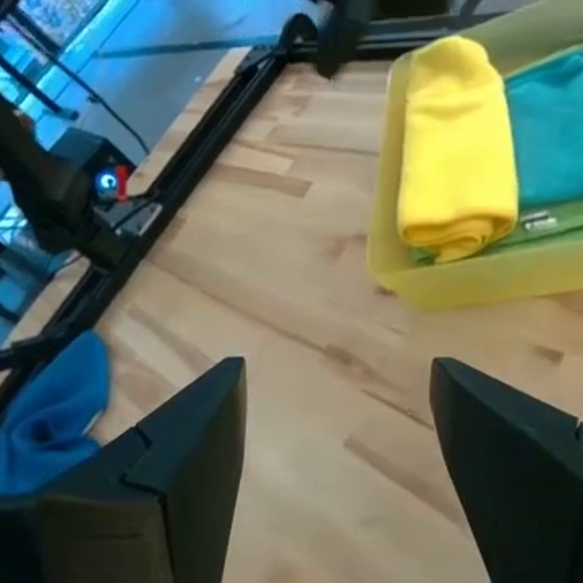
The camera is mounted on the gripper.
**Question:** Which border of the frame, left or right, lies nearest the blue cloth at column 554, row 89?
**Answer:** right

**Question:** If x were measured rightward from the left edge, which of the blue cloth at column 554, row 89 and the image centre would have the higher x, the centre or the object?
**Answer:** the object

